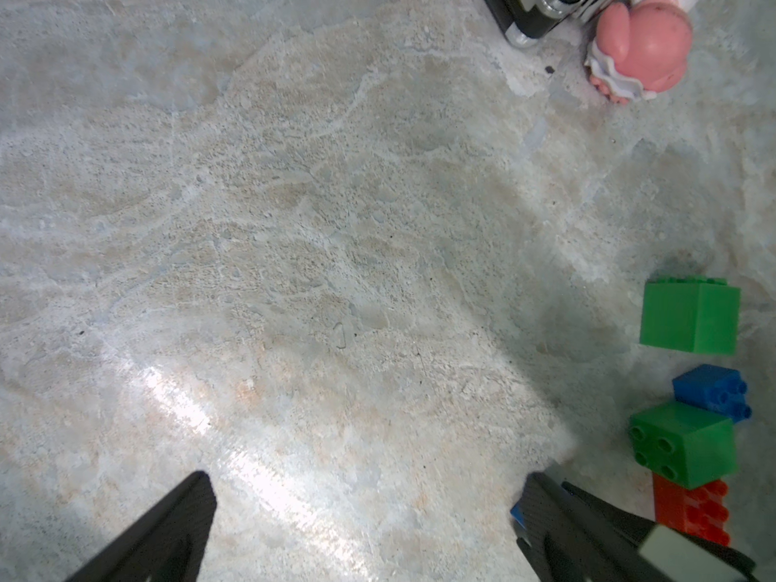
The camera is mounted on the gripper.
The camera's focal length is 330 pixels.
Sideways, where's the blue brick at (710, 389) compared to the fingertips (cm)?
22.1 centimeters to the right

How far is the dark green brick at (681, 437) from where the picture was taken (cm)?
19.0 centimeters

From the wrist camera view, is the dark green brick at (681, 437) on the gripper's left side? Write 1 for yes and 0 for no.
0

How much further along its pointing direction must the tool tip go to reach the level of the blue brick at (710, 389) (cm)?
9.9 centimeters

